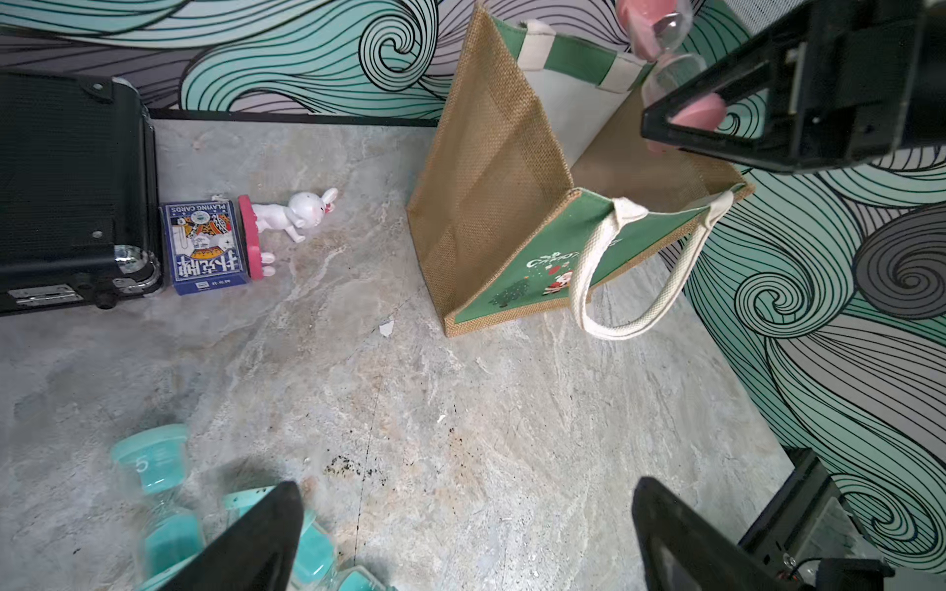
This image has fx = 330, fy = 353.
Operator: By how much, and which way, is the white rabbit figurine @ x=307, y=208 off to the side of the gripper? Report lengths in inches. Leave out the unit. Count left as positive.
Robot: 6.9
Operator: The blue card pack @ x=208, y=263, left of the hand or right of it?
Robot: left
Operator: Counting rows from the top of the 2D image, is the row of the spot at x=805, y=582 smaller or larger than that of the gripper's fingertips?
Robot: larger
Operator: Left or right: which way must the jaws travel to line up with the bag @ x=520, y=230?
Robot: right
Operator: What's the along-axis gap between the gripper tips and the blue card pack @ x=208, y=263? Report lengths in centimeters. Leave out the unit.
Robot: 24.1
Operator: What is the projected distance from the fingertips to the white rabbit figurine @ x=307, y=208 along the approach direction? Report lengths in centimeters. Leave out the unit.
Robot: 30.8
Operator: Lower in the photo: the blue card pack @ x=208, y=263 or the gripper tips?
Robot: the gripper tips
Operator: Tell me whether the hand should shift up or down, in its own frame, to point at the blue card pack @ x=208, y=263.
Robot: down
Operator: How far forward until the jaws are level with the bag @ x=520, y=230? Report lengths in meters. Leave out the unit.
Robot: 0.206
